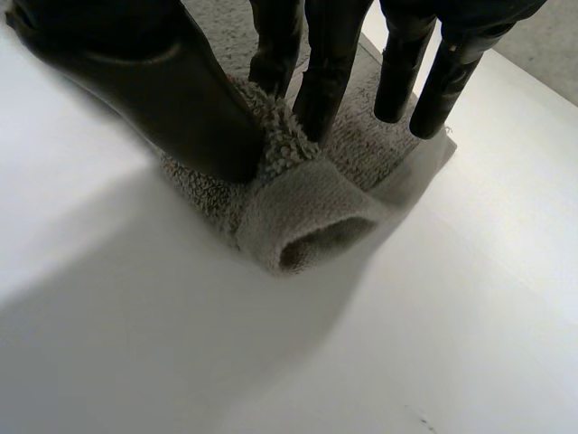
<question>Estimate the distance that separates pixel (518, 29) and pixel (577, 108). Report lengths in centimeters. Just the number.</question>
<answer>15.3</answer>
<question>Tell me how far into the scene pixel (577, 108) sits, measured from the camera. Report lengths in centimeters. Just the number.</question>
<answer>53.5</answer>
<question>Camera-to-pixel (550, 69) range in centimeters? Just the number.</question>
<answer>55.9</answer>
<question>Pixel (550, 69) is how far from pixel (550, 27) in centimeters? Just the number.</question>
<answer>6.1</answer>
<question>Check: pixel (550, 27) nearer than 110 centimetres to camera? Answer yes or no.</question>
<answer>yes</answer>
